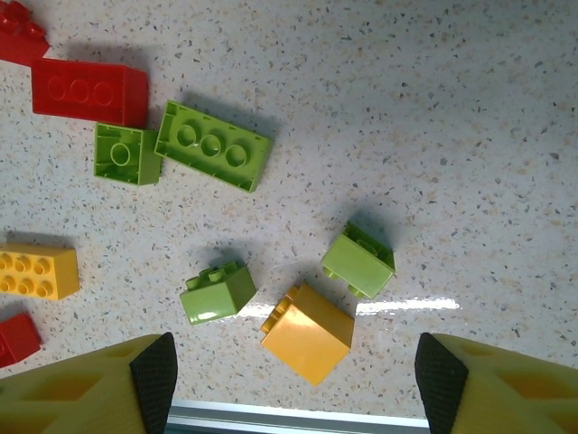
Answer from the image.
The forward distance from the fingertips along the gripper's pointing direction to the yellow cube at <307, 333> is 2.8 inches.
The left-right offset of the yellow cube at <307, 333> with respect to the end effector is 0.3 inches to the right.
